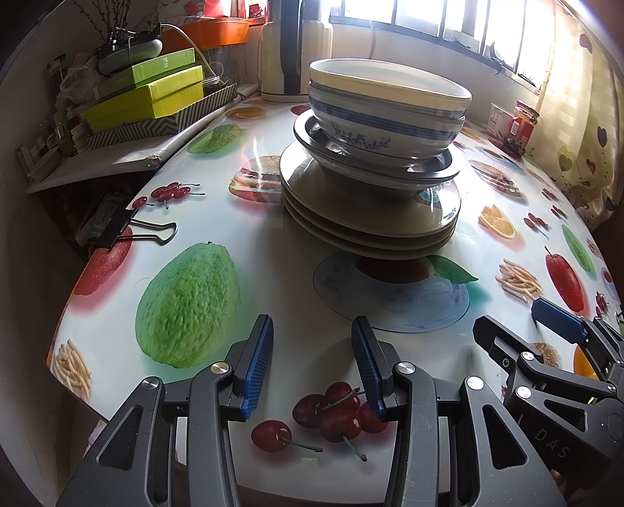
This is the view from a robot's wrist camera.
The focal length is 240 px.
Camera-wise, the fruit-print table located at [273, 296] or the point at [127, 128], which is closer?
the fruit-print table located at [273, 296]
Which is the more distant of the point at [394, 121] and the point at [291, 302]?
the point at [291, 302]
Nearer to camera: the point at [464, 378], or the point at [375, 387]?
the point at [375, 387]
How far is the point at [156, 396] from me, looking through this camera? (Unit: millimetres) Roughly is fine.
58 mm
